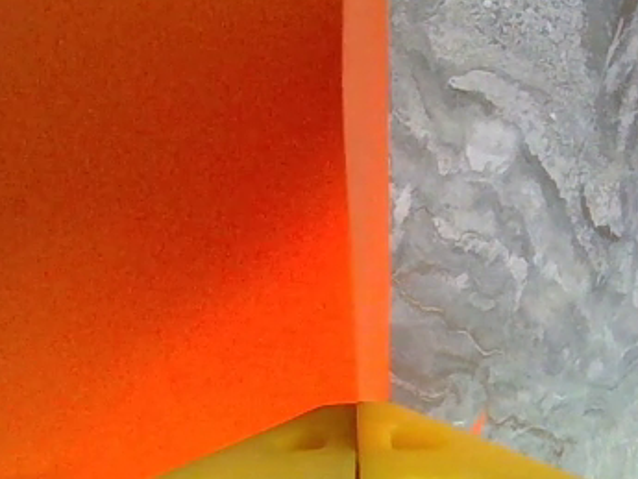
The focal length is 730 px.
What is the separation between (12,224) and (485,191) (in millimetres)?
128

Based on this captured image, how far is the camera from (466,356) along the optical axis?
21.2 cm

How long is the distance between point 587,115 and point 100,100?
0.556 feet

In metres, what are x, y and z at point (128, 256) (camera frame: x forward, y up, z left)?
(0.120, -0.003, 0.031)

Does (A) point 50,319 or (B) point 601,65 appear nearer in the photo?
(A) point 50,319

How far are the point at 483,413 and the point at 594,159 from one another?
90 millimetres

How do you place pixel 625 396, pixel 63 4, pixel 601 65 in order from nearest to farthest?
pixel 63 4 < pixel 601 65 < pixel 625 396

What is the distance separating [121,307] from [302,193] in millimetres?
36

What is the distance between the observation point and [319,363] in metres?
0.140

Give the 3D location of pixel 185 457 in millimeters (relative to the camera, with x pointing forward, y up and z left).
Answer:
(140, -40, 25)

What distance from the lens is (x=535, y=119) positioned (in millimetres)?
208

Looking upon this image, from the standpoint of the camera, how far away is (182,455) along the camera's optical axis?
0.140 m

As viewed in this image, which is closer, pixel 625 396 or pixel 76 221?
pixel 76 221

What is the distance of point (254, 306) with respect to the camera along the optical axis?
131 millimetres

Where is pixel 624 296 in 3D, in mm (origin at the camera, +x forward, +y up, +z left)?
(276, -22, -116)

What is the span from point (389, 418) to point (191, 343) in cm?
5.4

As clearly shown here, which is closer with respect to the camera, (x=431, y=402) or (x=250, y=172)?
(x=250, y=172)

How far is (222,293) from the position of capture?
128 mm

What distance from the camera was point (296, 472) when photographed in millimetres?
74

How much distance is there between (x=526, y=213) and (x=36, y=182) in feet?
0.488

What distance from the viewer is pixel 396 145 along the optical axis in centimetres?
17.1

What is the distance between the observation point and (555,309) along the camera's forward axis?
24.1 centimetres

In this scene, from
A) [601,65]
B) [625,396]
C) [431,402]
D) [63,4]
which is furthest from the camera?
[625,396]
